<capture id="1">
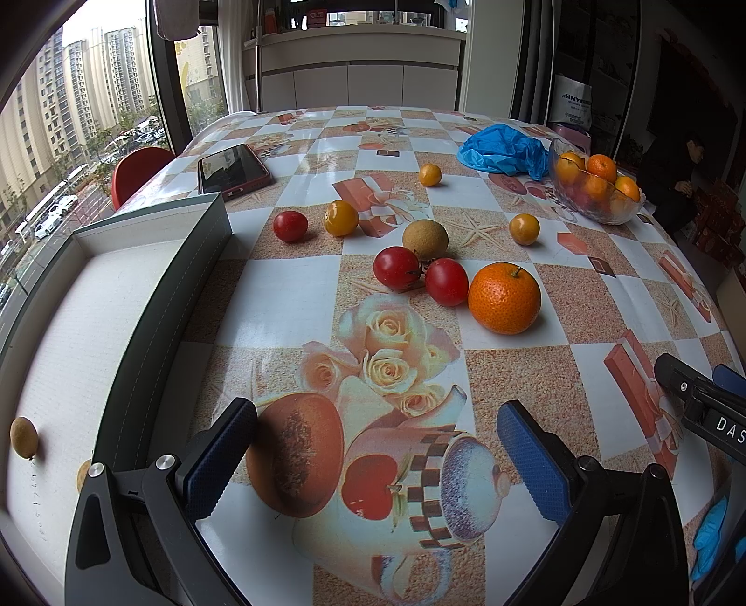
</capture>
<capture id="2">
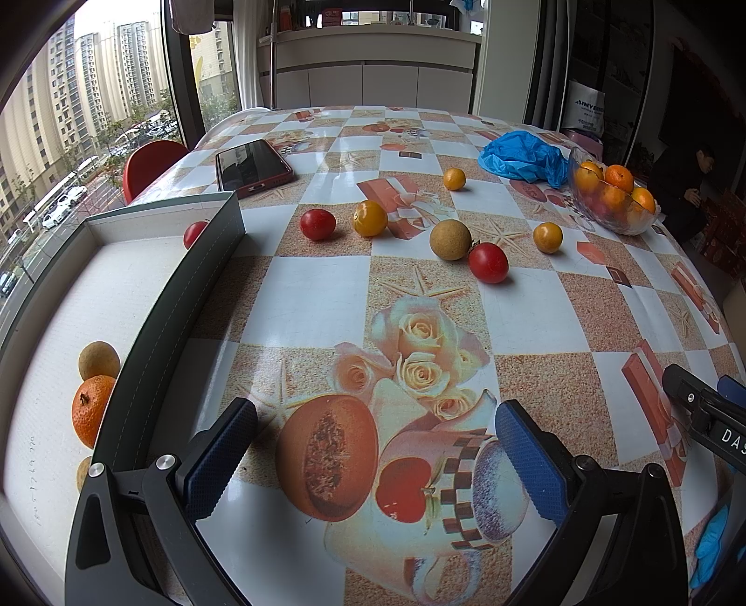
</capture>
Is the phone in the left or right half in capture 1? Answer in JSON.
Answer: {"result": "left"}
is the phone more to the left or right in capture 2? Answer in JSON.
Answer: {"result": "left"}
